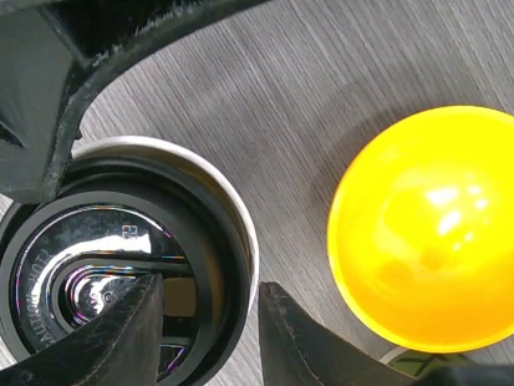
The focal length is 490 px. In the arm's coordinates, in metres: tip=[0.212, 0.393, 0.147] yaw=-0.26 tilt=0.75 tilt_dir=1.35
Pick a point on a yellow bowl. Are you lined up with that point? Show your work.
Yellow bowl: at (454, 218)
Spot straight below the gripper: (208, 292)
Gap right in the picture ≈ 0.122 m
Gap up in the picture ≈ 0.014 m
Picture right, in the arm's axes = (cos(yaw), sin(yaw)) = (cos(-0.26), sin(-0.26)) = (0.966, -0.257)
Picture up, in the arm's axes = (-sin(yaw), cos(yaw)) = (0.257, 0.966)
Move = gap right × picture right + gap up × picture up = 0.122 × (0.966, -0.257) + 0.014 × (0.257, 0.966) = (0.121, -0.018) m
Goal = tip + move = (0.212, 0.393) + (0.121, -0.018) = (0.333, 0.375) m
Distance to move = √(0.121² + (-0.018)²) = 0.122 m
Lined up (within 0.02 m)? 0.122 ≥ 0.02, so no
